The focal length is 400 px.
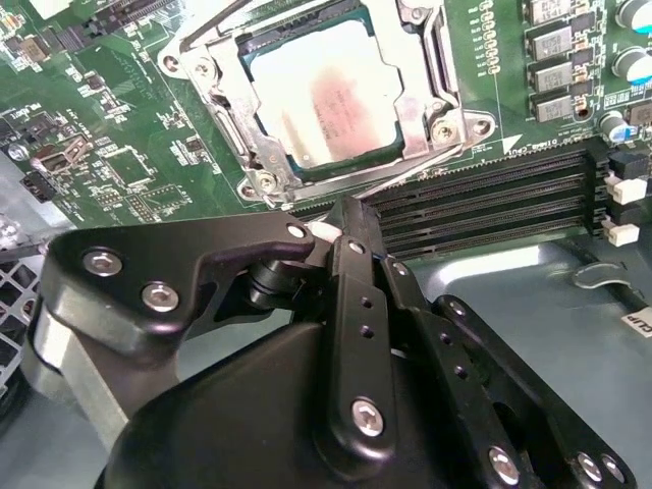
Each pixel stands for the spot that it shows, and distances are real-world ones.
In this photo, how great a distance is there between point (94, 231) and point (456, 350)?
0.080 m

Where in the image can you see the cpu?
(326, 102)

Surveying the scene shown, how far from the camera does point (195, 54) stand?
0.132 meters

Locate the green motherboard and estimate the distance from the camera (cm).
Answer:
[113,153], 16.8 cm

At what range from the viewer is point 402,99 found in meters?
0.133

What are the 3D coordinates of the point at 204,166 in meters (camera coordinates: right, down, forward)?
(-0.050, -0.032, 0.168)

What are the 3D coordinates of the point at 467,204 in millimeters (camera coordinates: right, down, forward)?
(58, -16, 164)

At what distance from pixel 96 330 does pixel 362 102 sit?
0.105 metres

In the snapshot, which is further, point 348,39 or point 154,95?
point 154,95

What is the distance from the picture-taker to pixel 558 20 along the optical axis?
118mm

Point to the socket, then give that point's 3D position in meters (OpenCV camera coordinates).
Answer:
(448,128), at (0.043, -0.039, 0.140)

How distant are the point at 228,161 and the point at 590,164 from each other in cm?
13.5

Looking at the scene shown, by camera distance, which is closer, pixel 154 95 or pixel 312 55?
pixel 312 55

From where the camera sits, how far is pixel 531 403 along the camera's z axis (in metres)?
0.090

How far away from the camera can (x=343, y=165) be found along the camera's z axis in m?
0.153

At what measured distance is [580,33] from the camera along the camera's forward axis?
12.0 centimetres

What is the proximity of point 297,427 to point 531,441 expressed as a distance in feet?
0.184

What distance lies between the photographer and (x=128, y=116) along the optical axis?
15.6 cm

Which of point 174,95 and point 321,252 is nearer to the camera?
point 321,252

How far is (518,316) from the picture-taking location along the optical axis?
6.33 inches
